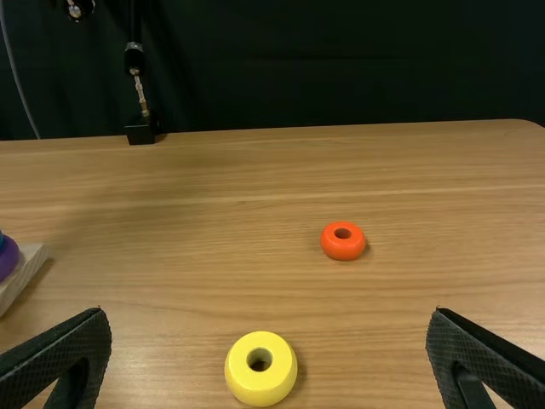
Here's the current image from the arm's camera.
What's the camera depth reading for the slim metal rod at pixel (140, 95)?
That's 0.579 m.

Give the depth of the spot at (66, 224) relative to the camera.
Approximately 0.394 m.

What depth does the camera see the spot at (348, 75) at?
Roughly 0.663 m from the viewpoint.

